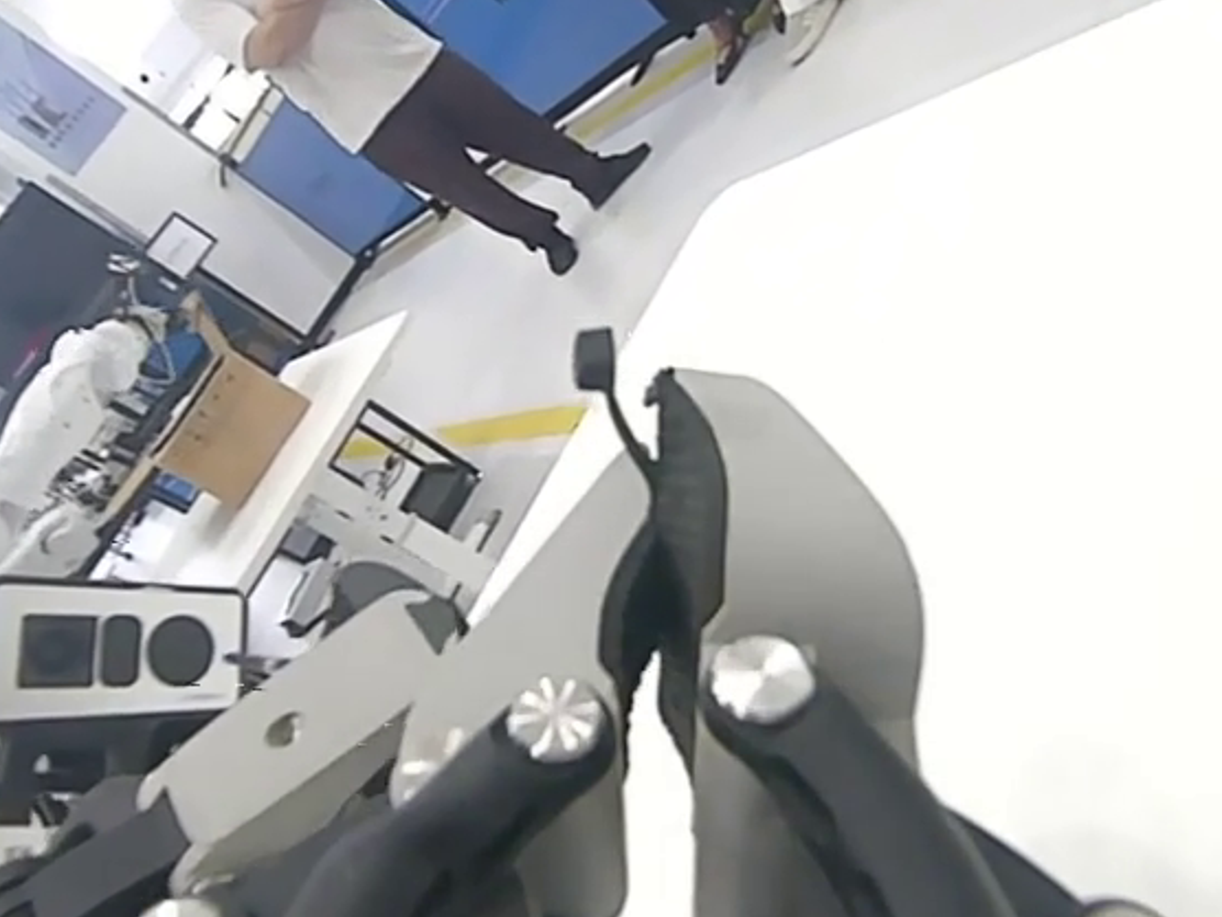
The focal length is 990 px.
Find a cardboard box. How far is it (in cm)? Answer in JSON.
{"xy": [240, 418], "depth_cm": 165.5}
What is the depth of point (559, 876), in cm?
8.5
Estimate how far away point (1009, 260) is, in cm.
41.9
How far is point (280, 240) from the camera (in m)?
4.338
